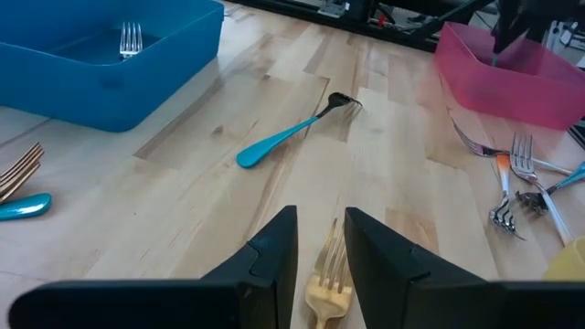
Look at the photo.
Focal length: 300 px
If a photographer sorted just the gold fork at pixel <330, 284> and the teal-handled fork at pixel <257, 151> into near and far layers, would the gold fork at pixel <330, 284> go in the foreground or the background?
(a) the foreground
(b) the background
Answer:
a
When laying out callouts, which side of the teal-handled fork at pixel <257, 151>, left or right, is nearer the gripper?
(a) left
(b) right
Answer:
b
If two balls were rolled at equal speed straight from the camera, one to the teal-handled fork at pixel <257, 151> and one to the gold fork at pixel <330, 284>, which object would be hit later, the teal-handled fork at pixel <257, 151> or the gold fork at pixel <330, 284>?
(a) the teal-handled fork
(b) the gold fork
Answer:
a
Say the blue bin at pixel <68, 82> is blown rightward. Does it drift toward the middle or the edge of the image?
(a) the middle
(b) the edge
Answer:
a
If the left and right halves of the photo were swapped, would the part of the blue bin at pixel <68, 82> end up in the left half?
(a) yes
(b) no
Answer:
b
